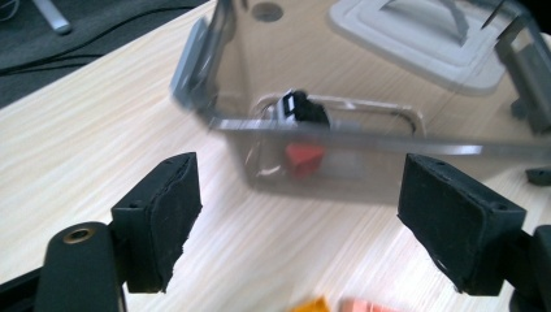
Prompt: Which of the point at (168, 255) or the point at (316, 144) is the shorter distance from the camera?
Response: point at (168, 255)

Prompt: How long would a straight line from the point at (373, 182) to the point at (461, 117) be, in centimetres?
Response: 17.8

Prompt: depth of the point at (204, 178)
Answer in centimetres.
Response: 28.0

Prompt: What is the distance between the point at (316, 144) and the point at (150, 105), measured point to point, in centimetres?
Response: 24.6

Prompt: What depth does the camera see the point at (461, 117) at, in centimetres?
Response: 32.5

